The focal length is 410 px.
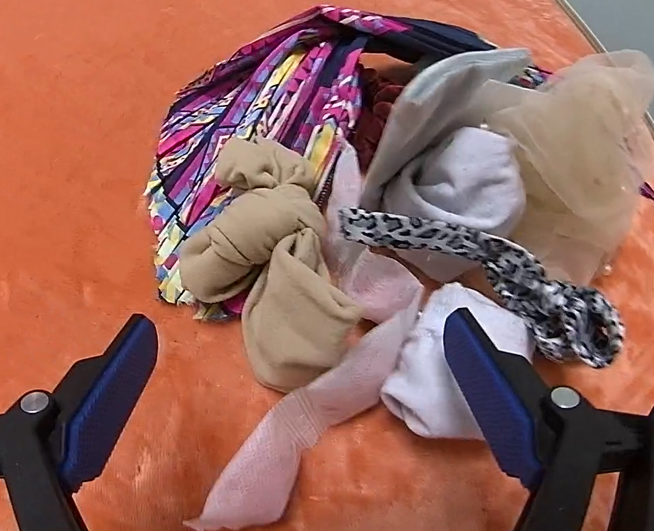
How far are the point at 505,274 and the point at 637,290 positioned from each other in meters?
0.125

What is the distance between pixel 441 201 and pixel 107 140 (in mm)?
188

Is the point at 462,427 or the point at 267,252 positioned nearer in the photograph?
the point at 462,427

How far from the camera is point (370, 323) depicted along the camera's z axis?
16.3 centimetres

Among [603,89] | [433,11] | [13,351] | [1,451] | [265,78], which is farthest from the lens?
[433,11]

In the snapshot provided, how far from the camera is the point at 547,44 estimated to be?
30.1 cm

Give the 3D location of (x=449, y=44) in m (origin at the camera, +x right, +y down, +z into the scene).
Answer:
(0.068, -0.115, 0.192)

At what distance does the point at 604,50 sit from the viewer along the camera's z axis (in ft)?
3.618

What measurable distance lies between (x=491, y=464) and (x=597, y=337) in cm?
6.8

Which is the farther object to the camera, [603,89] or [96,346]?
[96,346]

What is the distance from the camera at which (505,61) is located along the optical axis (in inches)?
5.22

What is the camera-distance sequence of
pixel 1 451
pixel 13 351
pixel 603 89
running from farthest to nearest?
1. pixel 13 351
2. pixel 603 89
3. pixel 1 451

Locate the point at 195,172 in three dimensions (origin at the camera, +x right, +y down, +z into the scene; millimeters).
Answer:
(-67, -46, 198)

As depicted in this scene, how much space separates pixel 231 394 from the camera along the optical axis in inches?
6.27

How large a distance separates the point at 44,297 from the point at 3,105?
0.171 m

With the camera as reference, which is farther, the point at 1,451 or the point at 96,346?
the point at 96,346

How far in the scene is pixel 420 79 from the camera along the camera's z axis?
0.121 metres

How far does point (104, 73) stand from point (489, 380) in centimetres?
28.9

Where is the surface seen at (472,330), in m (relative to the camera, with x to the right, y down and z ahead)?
(0.039, 0.018, 0.107)

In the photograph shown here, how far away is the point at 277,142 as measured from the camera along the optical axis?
202 millimetres

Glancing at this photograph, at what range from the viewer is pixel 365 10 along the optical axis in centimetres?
29.3

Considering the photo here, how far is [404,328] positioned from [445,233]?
3.8 cm

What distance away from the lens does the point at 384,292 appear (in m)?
0.158
